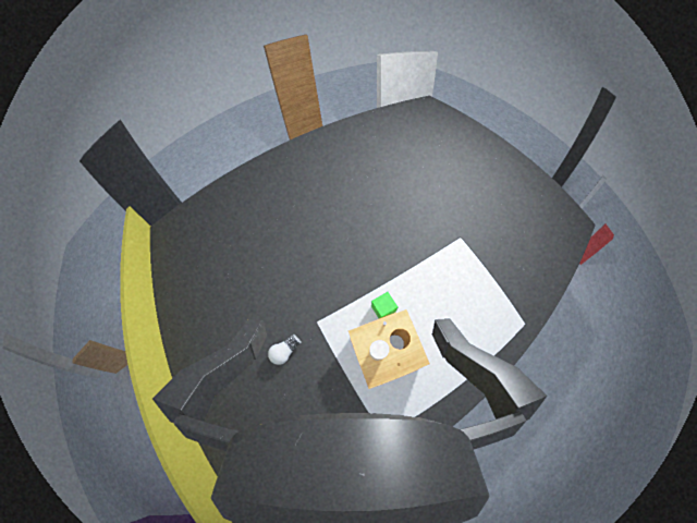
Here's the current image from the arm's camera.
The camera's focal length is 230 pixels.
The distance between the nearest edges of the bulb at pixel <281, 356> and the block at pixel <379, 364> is 10.0 cm.
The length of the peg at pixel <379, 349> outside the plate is 6.0 cm.
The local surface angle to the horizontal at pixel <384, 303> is 0 degrees.
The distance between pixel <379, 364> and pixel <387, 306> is 12.2 cm.
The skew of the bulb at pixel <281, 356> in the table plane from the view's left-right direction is 42 degrees.
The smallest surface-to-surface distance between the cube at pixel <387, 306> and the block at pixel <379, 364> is 0.9 cm.
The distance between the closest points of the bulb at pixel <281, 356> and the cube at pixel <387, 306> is 16.5 cm.
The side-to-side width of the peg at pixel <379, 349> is 2.7 cm.
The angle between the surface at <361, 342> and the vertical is 90 degrees.
